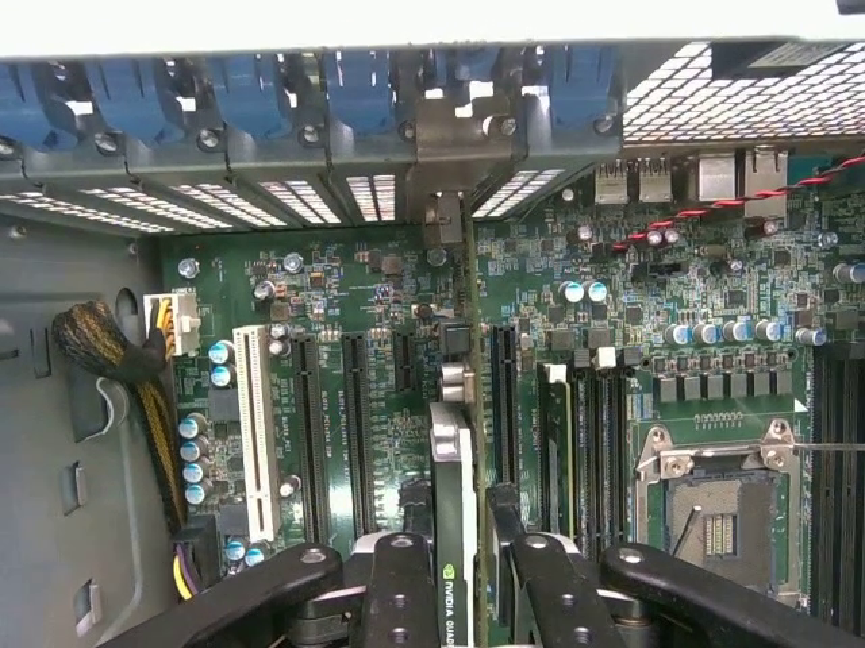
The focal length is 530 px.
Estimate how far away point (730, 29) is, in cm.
7.2
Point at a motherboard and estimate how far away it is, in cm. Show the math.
Position in the image: (644, 398)
Endpoints: (178, 410), (813, 395)
Size in the image = √((813 − 178)² + (410 − 395)²) = 635 px
Physical size ≈ 27.5 cm
Depth = focal length × physical size ÷ size in the image = 530 × 27.5 ÷ 635 = 23.0 cm
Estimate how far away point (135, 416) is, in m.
0.198
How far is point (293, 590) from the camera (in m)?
0.091
